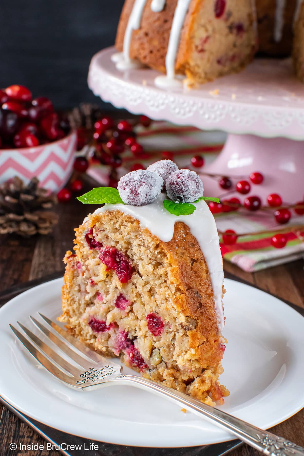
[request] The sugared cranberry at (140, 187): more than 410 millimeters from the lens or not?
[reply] no
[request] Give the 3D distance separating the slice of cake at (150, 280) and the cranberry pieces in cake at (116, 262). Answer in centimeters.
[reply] about 1.8 centimeters
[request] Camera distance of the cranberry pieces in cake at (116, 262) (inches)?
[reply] about 13.0 inches
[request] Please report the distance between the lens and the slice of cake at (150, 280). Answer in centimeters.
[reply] about 32.2 centimeters
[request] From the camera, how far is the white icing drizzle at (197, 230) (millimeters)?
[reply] about 325 millimeters
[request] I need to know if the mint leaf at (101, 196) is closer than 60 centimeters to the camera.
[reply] yes
